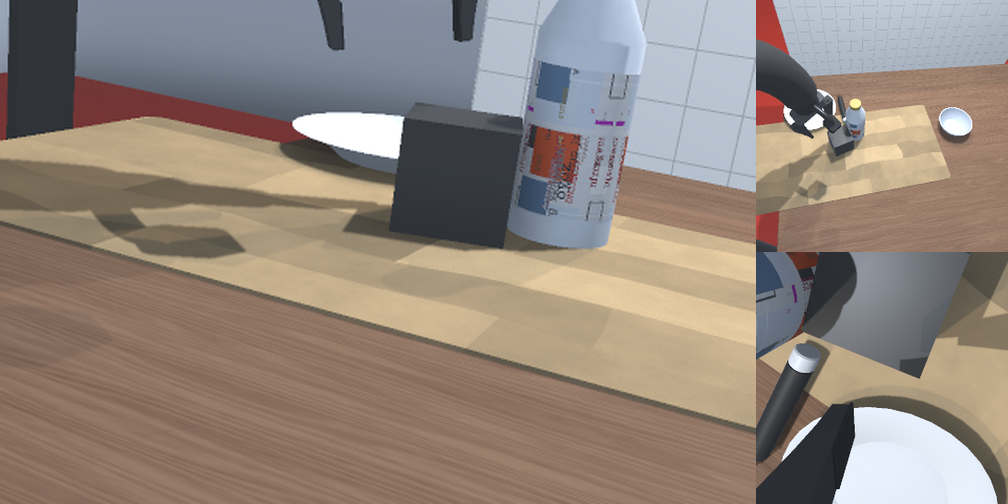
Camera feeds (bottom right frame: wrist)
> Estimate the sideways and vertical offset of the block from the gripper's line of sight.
23 millimetres left, then 42 millimetres up
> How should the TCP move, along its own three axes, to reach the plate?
17 millimetres left, then 104 millimetres down, then 86 millimetres forward
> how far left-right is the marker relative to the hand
101 millimetres left
